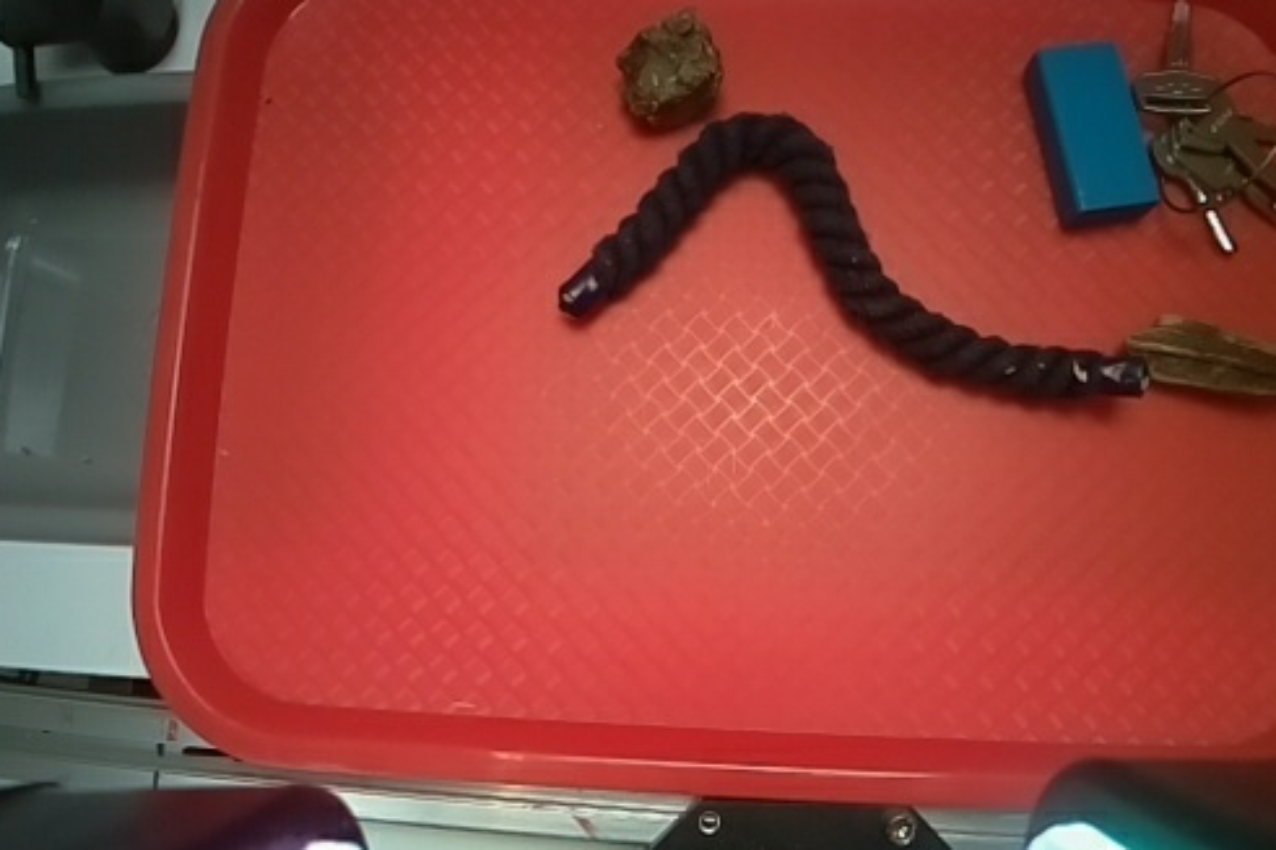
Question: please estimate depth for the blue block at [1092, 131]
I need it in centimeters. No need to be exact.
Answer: 28 centimeters

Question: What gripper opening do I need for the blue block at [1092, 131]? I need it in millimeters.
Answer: 33 millimeters

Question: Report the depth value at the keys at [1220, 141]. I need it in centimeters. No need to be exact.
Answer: 28 centimeters

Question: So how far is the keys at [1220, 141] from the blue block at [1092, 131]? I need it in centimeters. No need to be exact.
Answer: 5 centimeters

